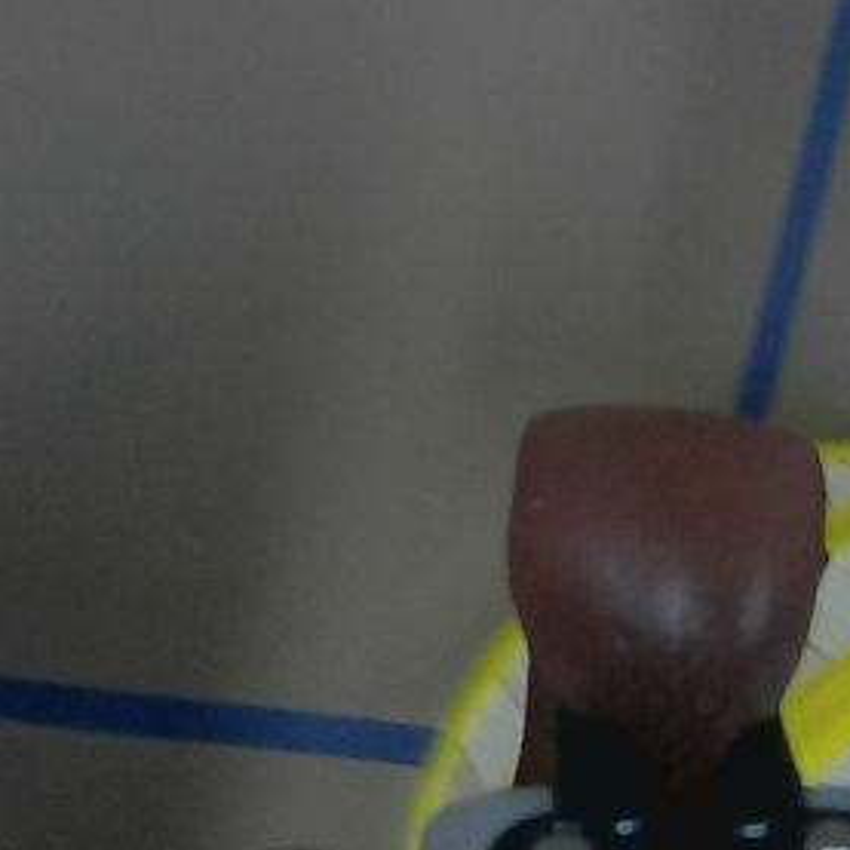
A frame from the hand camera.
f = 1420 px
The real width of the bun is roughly 33 mm.
